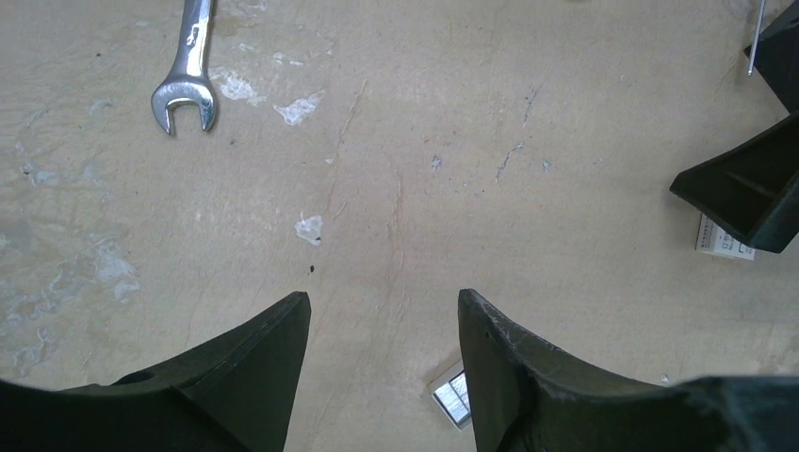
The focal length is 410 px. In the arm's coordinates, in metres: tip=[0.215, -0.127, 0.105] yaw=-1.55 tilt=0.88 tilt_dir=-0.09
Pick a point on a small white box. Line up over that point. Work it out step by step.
Small white box: pixel (717, 244)
Where the gripper would land: (370, 278)
Offset right in the picture ≈ 0.221 m
Offset up in the picture ≈ 0.020 m
Picture right, in the arm's axes = (cos(yaw), sin(yaw)) = (cos(-1.55), sin(-1.55)) = (0.021, -1.000)
Picture up, in the arm's axes = (-sin(yaw), cos(yaw)) = (1.000, 0.021)
Move = offset right × picture right + offset up × picture up = 0.221 × (0.021, -1.000) + 0.020 × (1.000, 0.021) = (0.025, -0.221) m
Goal = tip + move = (0.215, -0.127) + (0.025, -0.221) = (0.240, -0.348) m
Distance to move = √(0.025² + (-0.221)²) = 0.222 m
Lined up before moving (within 0.02 m)? 0.222 ≥ 0.02, so no
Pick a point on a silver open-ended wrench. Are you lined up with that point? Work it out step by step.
Silver open-ended wrench: pixel (184, 88)
Where the gripper would land: (370, 278)
Offset right in the picture ≈ -0.104 m
Offset up in the picture ≈ 0.106 m
Picture right, in the arm's axes = (cos(yaw), sin(yaw)) = (cos(-1.55), sin(-1.55)) = (0.021, -1.000)
Picture up, in the arm's axes = (-sin(yaw), cos(yaw)) = (1.000, 0.021)
Move = offset right × picture right + offset up × picture up = -0.104 × (0.021, -1.000) + 0.106 × (1.000, 0.021) = (0.104, 0.106) m
Goal = tip + move = (0.215, -0.127) + (0.104, 0.106) = (0.319, -0.021) m
Distance to move = √(0.104² + 0.106²) = 0.148 m
Lined up (within 0.02 m)? 0.148 ≥ 0.02, so no
